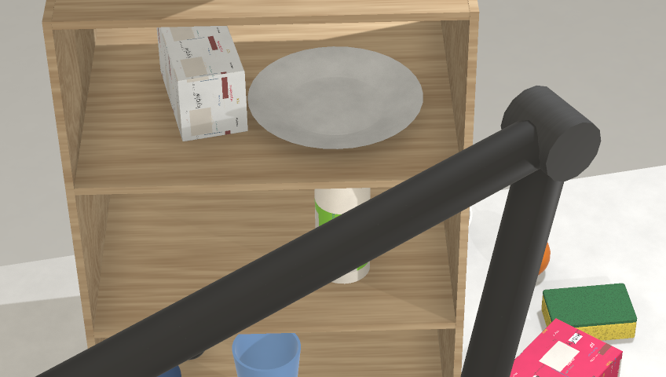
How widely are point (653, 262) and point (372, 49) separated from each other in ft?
1.77

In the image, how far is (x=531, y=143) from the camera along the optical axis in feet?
4.54

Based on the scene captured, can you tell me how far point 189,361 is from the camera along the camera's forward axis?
201.9 cm

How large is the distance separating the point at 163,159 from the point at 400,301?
30.6 cm

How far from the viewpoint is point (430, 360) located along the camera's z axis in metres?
2.02

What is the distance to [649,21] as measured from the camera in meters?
3.99

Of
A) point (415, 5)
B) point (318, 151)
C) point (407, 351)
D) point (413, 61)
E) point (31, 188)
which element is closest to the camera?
point (415, 5)

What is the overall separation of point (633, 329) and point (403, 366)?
28.2 centimetres

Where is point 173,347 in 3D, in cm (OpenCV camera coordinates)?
(-11.9, 11.9, 127.8)

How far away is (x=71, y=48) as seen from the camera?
167.1 centimetres

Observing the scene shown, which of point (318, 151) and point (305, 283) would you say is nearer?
point (305, 283)

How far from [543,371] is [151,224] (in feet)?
1.54

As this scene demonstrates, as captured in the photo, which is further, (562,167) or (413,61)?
(413,61)

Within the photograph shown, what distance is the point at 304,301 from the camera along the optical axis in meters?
1.81

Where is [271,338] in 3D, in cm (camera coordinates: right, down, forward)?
(-6.9, 16.8, 191.6)

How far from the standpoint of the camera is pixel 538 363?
1.93m

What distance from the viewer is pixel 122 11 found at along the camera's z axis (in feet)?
5.10
